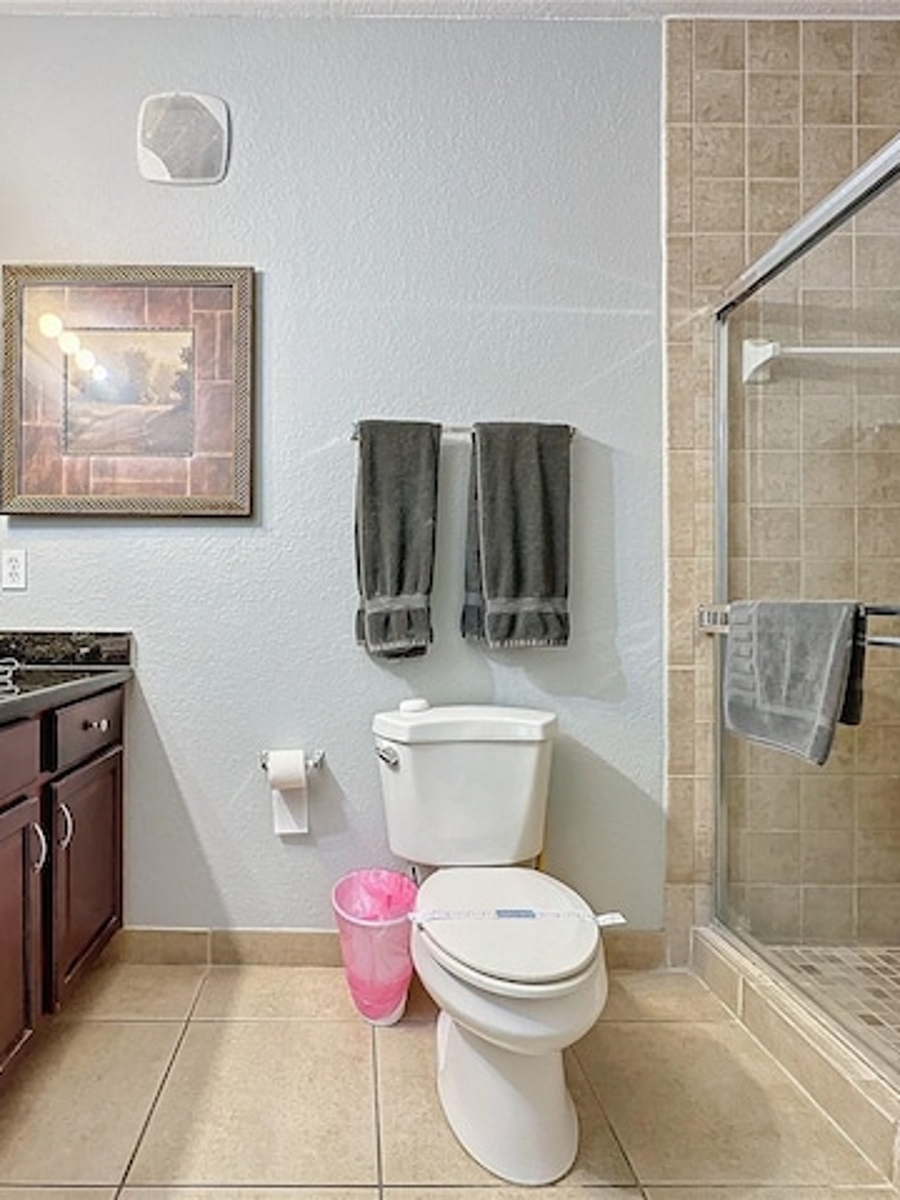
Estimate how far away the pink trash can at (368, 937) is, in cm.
168.5
